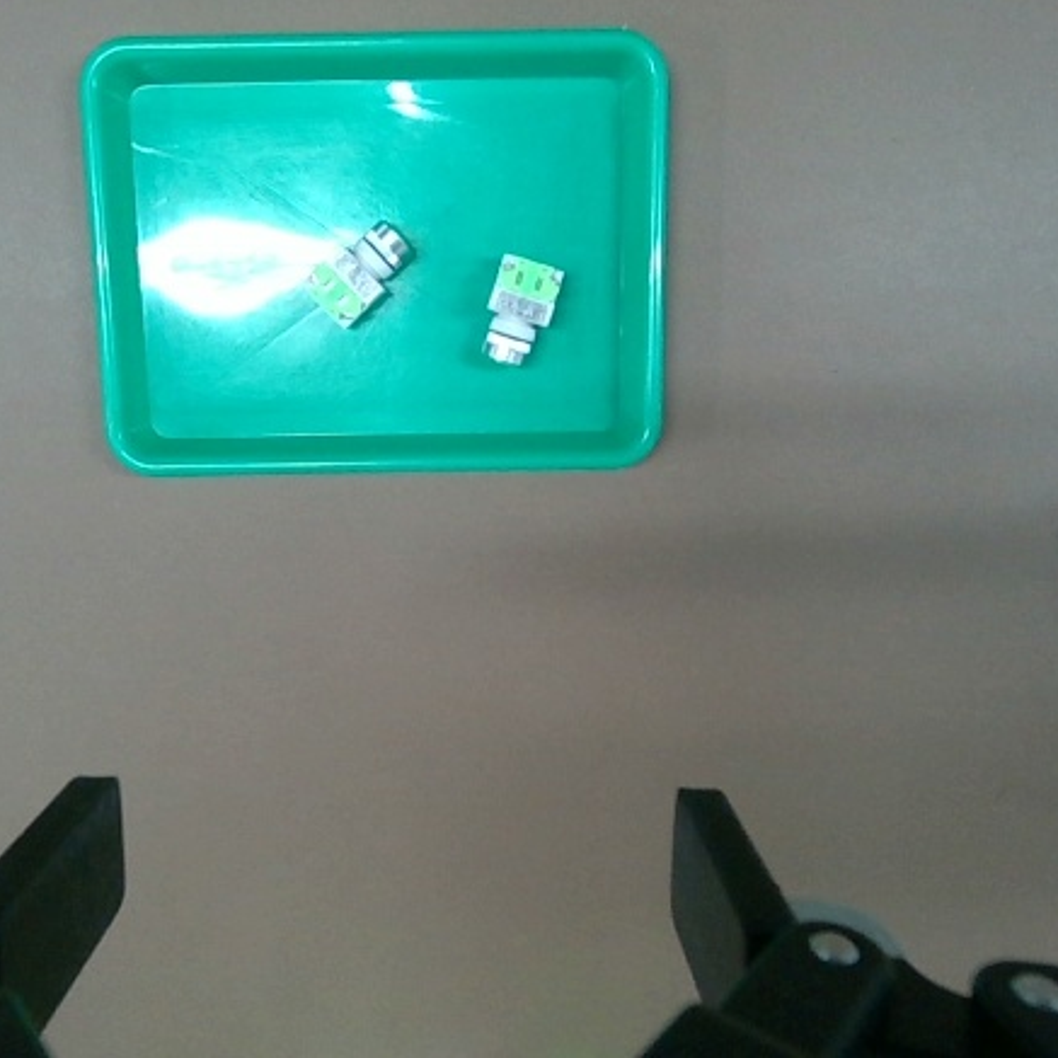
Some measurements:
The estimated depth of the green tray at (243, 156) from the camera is 0.563 m.
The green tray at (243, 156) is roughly 0.334 m across.
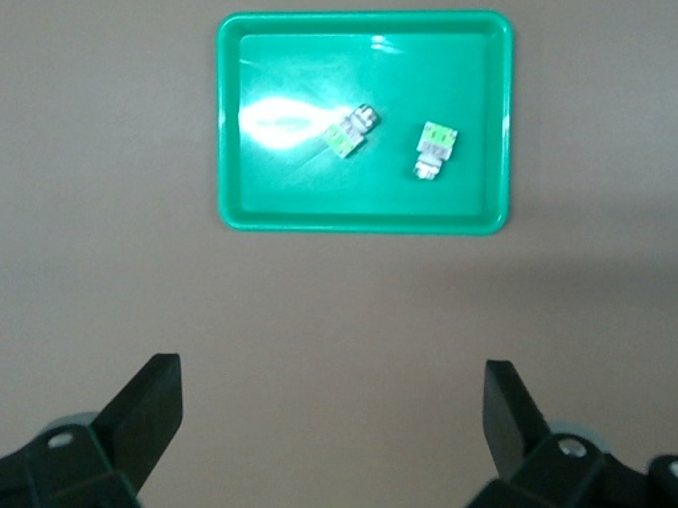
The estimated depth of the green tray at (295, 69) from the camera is 0.614 m.
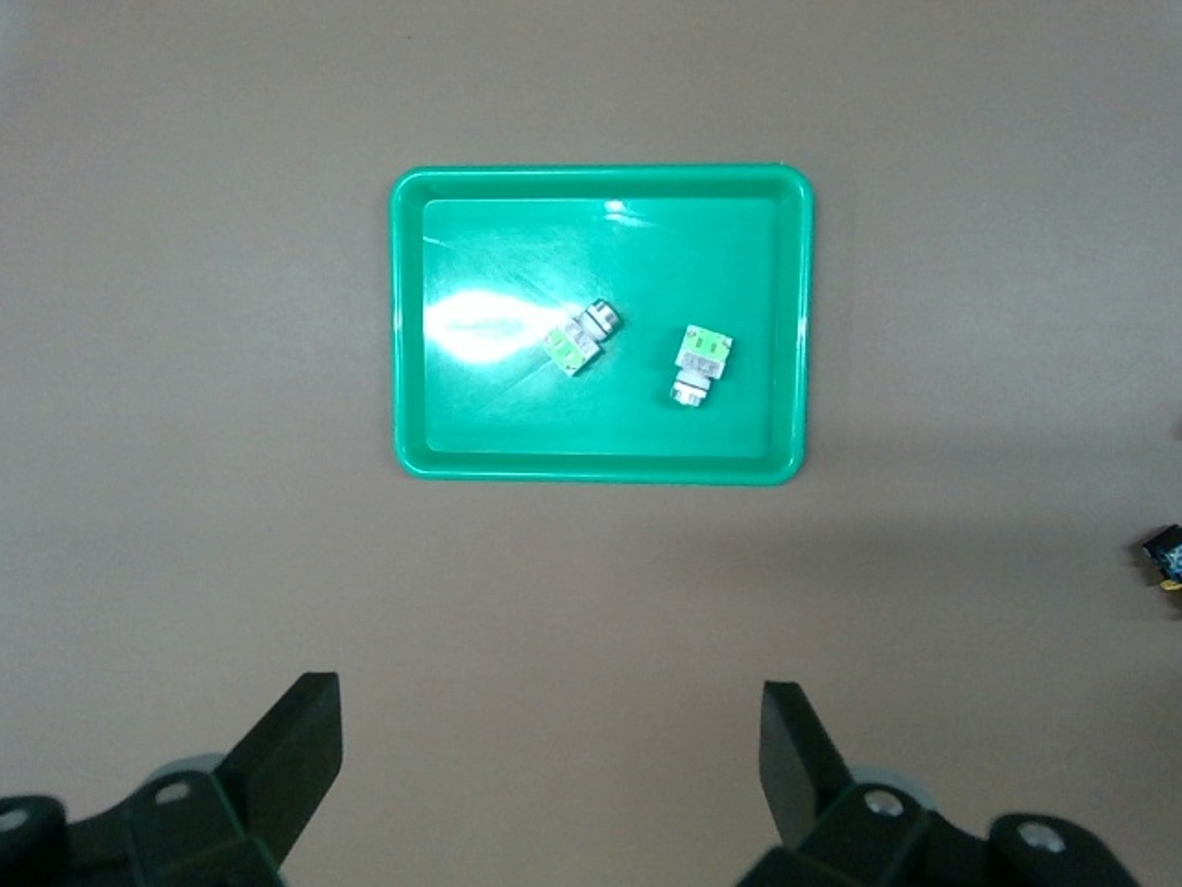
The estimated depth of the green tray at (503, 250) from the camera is 0.598 m.
